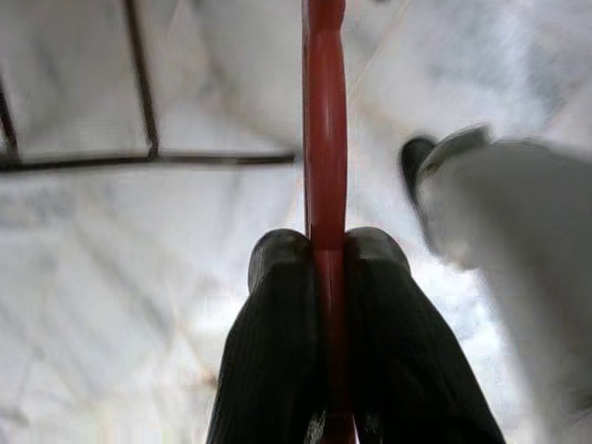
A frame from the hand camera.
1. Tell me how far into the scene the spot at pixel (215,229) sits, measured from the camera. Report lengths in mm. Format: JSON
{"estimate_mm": 665}
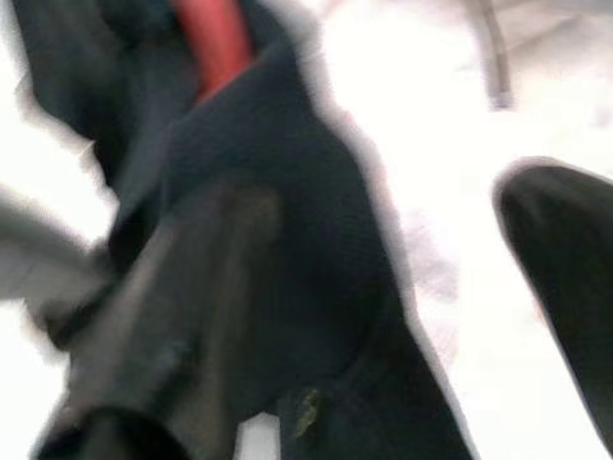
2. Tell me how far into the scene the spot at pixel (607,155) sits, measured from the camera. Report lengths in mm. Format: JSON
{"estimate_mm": 866}
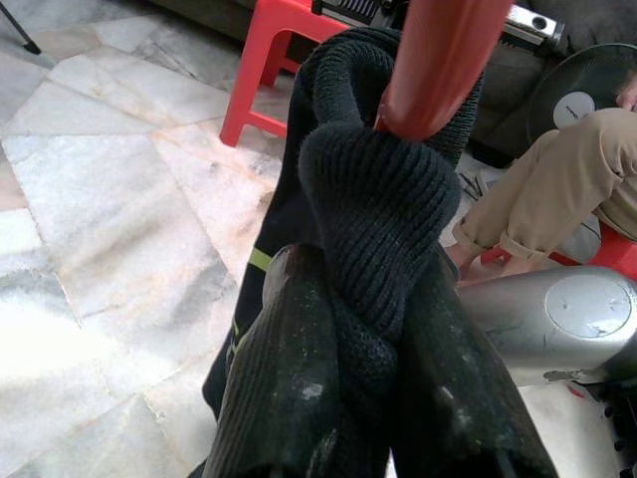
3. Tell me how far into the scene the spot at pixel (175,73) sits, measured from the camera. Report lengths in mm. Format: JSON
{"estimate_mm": 1226}
